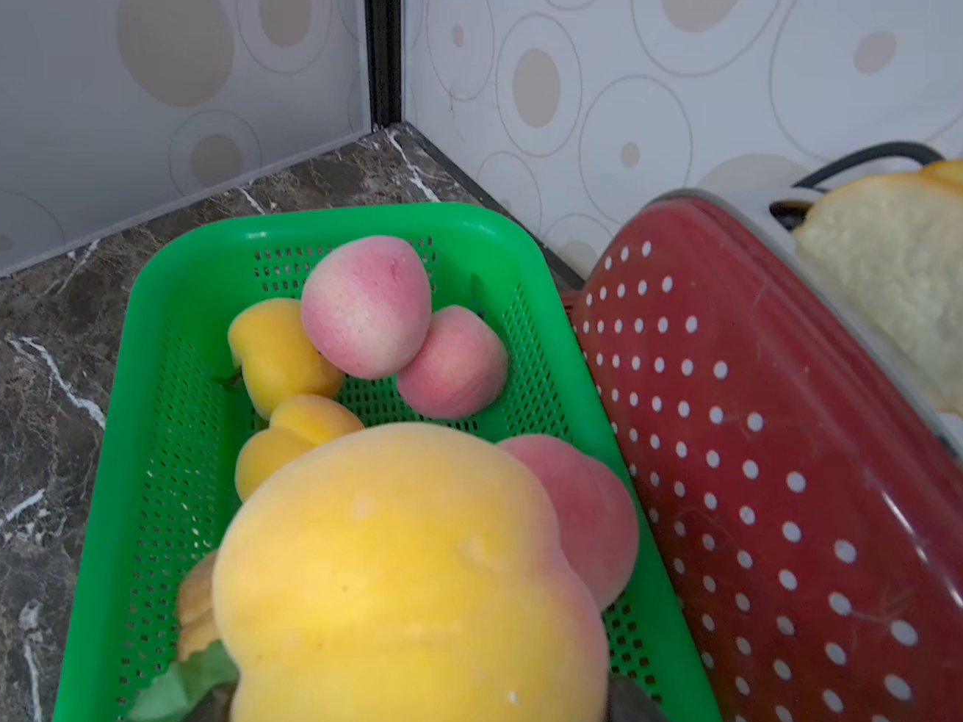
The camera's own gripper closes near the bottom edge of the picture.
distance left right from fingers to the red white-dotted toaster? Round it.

My estimate is 5 in right.

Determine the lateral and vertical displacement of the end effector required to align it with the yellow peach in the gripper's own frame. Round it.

Shift it 0 in left and 1 in up.

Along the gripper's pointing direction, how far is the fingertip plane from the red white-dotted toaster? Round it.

Approximately 3 in.

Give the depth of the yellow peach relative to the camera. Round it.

About 3 in from the camera.

